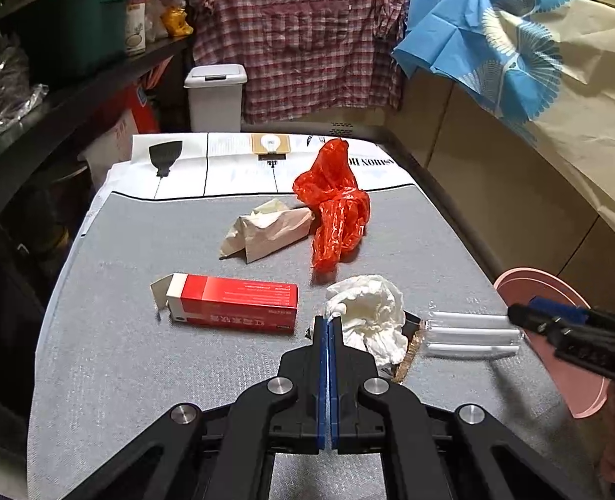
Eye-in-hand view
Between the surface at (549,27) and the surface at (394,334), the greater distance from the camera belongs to the surface at (549,27).
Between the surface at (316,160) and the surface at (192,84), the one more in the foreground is the surface at (316,160).
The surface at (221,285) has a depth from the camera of 236 mm.
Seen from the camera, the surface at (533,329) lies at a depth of 176 mm.
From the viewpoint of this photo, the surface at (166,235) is 314 mm away.
